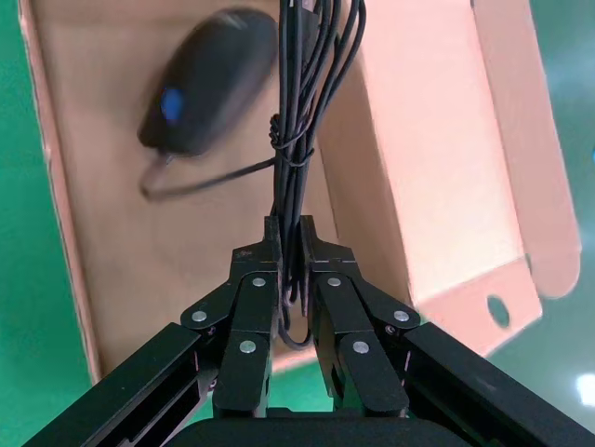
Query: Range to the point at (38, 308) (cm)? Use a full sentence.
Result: The estimated depth of the point at (38, 308) from the camera is 19.8 cm.
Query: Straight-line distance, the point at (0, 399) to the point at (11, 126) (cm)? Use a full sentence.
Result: The direct distance between the point at (0, 399) and the point at (11, 126) works out to 13.9 cm.
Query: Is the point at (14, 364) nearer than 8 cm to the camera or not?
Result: no
